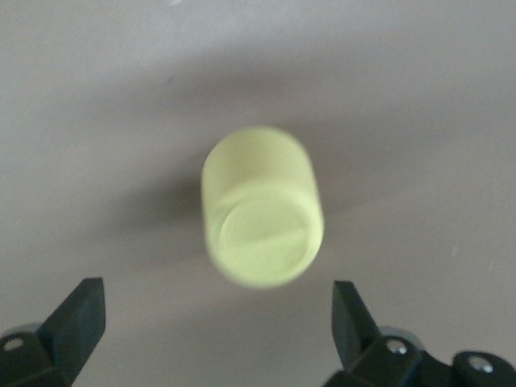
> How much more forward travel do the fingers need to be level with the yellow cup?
Roughly 2 cm
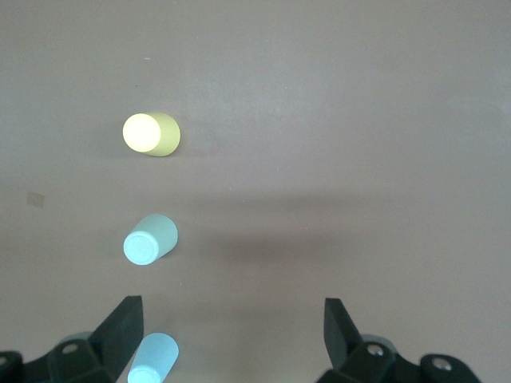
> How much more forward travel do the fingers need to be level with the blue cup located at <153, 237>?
Roughly 32 cm
